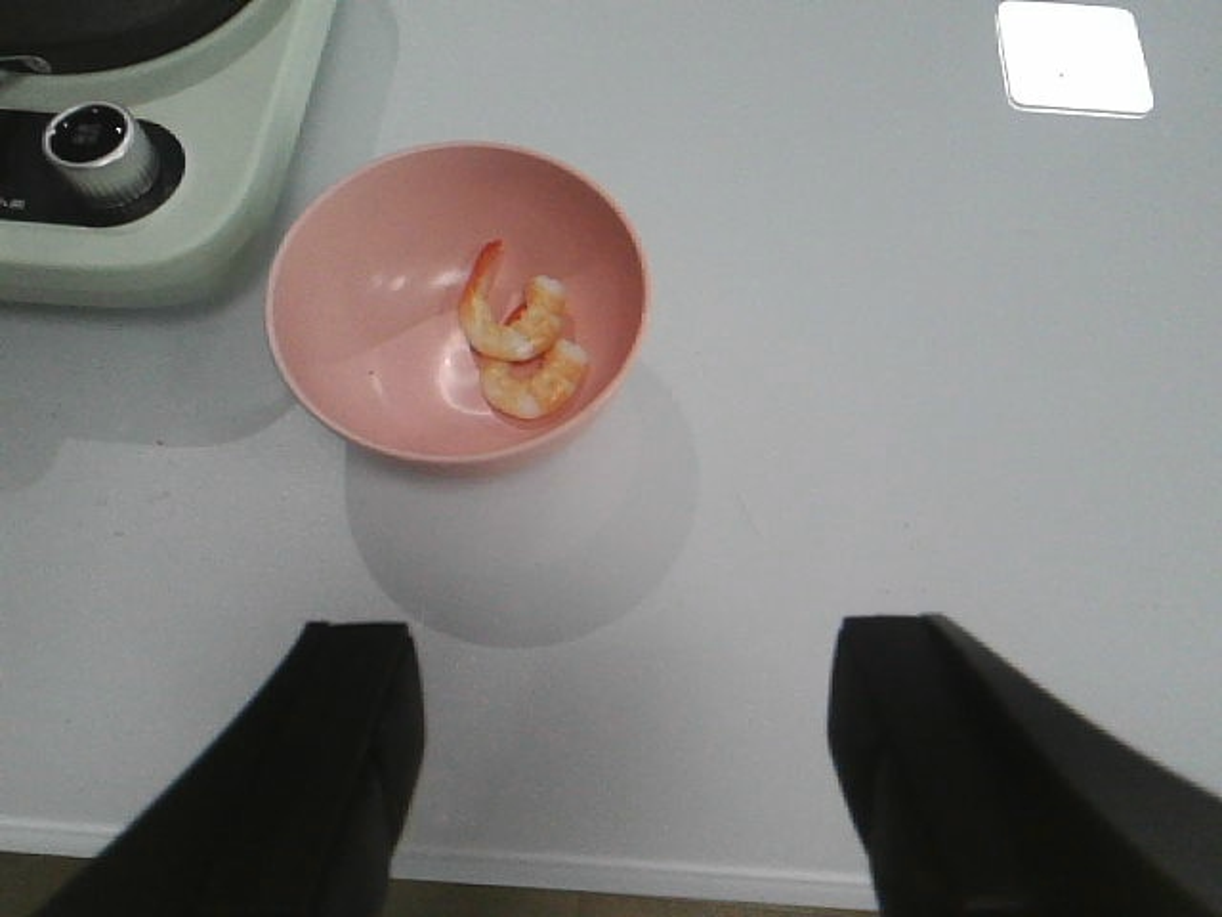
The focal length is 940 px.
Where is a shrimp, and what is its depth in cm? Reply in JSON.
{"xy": [527, 396], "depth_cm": 36.1}
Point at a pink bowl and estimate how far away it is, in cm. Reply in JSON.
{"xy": [371, 268], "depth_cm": 36.7}
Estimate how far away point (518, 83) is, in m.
0.456
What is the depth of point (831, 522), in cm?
36.0
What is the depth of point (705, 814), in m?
0.314
